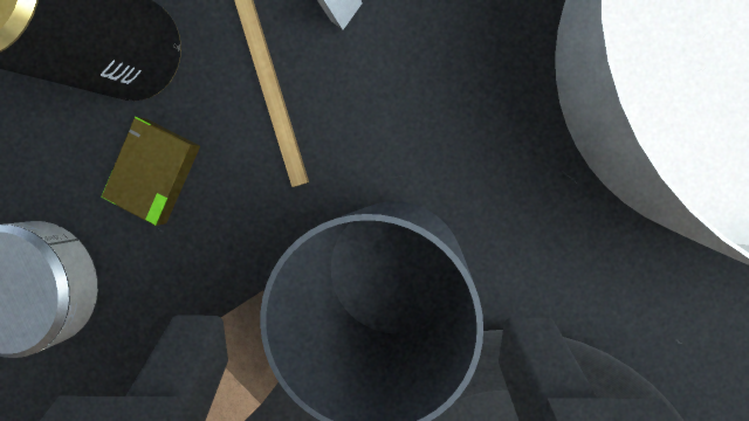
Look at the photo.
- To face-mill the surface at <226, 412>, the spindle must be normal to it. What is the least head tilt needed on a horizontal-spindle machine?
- 90 degrees
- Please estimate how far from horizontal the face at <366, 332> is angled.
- 88 degrees
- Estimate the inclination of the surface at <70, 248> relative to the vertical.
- 0 degrees
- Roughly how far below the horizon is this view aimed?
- 82 degrees
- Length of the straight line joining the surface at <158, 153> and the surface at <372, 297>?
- 16.2 centimeters
